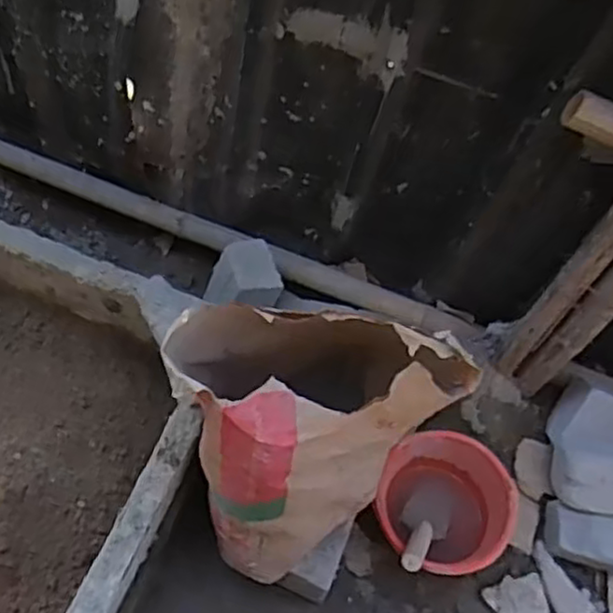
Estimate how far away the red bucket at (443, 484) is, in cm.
128.6
